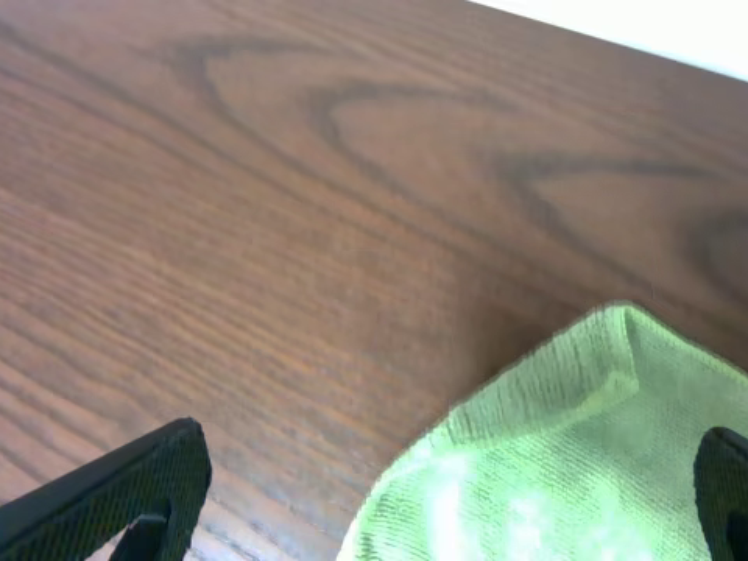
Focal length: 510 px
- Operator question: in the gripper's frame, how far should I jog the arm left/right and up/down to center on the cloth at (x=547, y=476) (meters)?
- Move 0.039 m to the right and 0.083 m down.
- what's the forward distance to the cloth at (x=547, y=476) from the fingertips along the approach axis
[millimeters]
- Around 77 mm to go.
